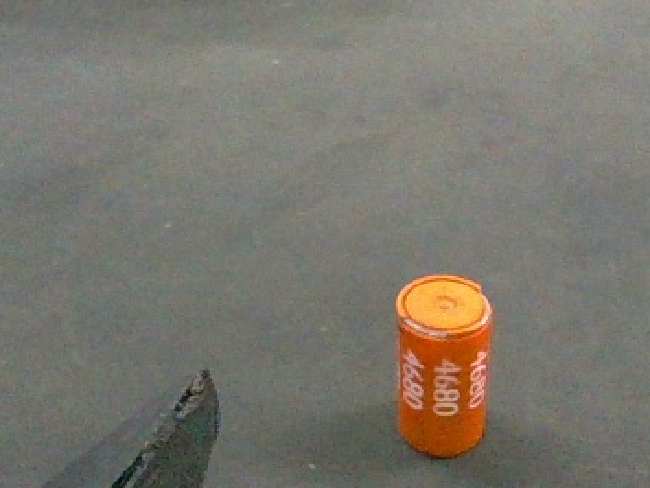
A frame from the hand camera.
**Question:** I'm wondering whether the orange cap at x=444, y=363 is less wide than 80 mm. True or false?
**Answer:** true

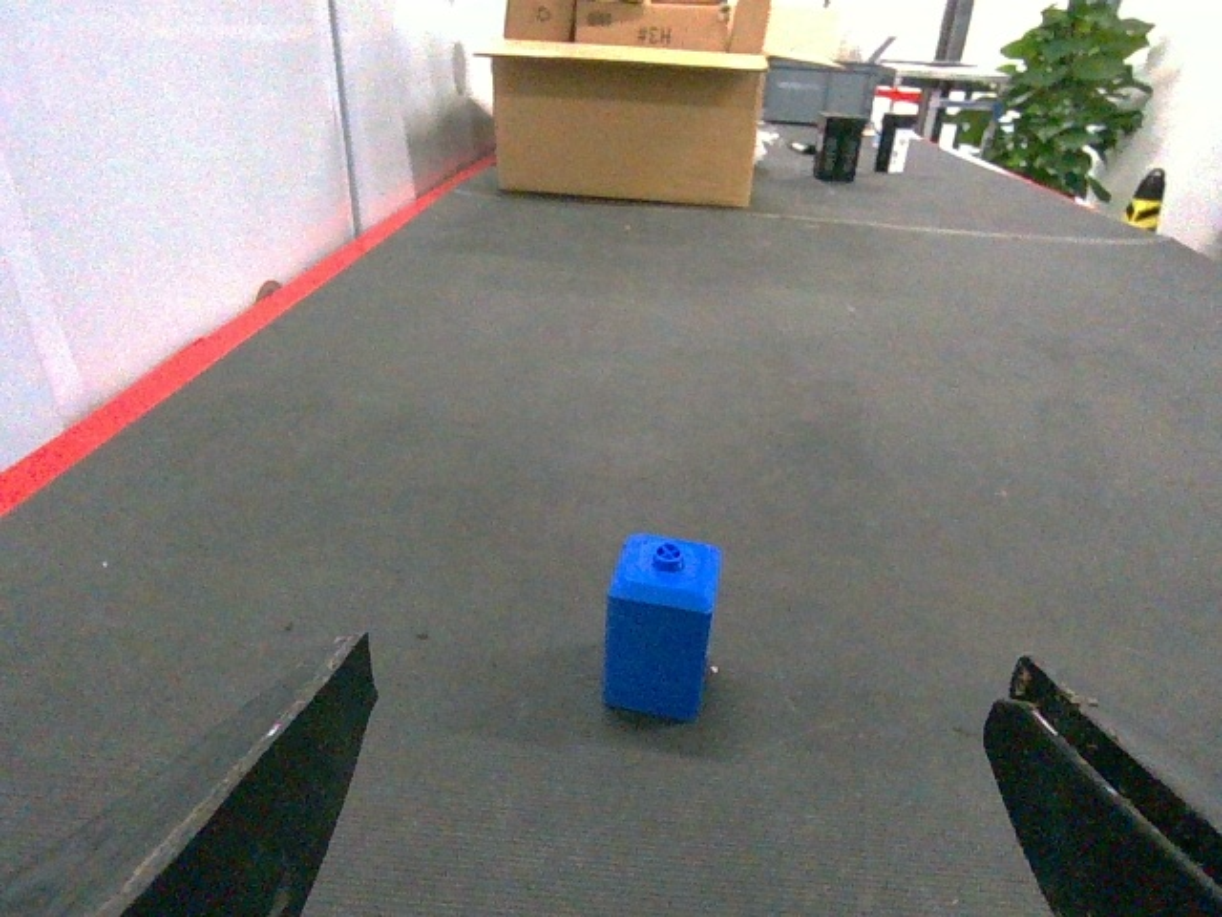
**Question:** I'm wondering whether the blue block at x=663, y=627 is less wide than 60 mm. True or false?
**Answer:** true

